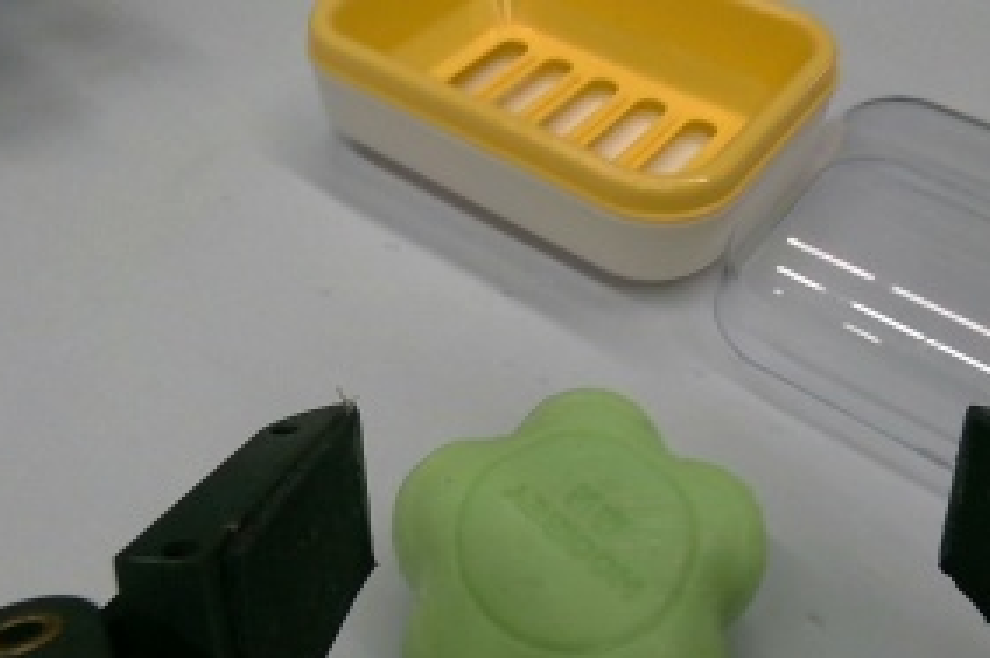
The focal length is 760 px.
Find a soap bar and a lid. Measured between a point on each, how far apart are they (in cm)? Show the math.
Soap bar: pixel (582, 540), depth ~ 11.9 cm
Lid: pixel (974, 271), depth ~ 20.3 cm
Gap across the image ~ 12.0 cm
Depth gap = 20.3 - 11.9 = 8.4 cm
Straight-line distance = sqrt(gap across the image**2 + depth gap**2) = sqrt(12.0**2 + 8.4**2) = 14.6 cm
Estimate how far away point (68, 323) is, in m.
0.188
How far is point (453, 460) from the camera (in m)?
0.129
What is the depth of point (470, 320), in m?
0.191
